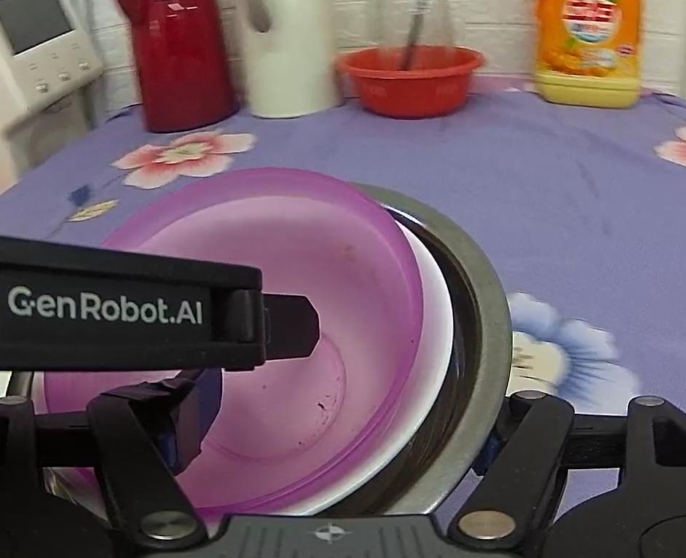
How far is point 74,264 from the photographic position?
78 mm

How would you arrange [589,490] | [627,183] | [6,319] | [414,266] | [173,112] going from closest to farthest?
[6,319] → [414,266] → [589,490] → [627,183] → [173,112]

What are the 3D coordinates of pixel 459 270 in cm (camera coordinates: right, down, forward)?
(3.0, -0.2, 13.5)

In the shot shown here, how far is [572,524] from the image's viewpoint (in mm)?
57

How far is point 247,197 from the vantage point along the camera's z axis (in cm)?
15.6

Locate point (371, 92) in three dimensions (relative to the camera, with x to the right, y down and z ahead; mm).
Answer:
(35, -220, 615)

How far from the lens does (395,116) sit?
2.058ft

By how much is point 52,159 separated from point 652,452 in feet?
2.371

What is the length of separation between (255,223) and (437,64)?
1.771 feet

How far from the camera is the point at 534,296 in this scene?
1.058 feet

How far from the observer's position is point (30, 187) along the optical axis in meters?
0.551

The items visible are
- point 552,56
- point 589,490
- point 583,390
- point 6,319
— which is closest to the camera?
point 6,319

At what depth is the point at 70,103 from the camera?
78.6 centimetres

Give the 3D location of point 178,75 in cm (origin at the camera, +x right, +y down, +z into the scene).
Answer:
(-21.5, -26.2, 64.6)

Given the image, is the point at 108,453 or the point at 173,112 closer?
the point at 108,453

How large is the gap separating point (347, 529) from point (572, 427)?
4.9cm

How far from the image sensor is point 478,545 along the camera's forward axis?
0.056 meters

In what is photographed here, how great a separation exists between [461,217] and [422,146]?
158 millimetres

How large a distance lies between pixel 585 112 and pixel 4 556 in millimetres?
695

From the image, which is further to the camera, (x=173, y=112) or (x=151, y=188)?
(x=173, y=112)

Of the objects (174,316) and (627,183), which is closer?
(174,316)

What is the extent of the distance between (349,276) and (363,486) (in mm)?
62

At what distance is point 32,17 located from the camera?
2.122ft
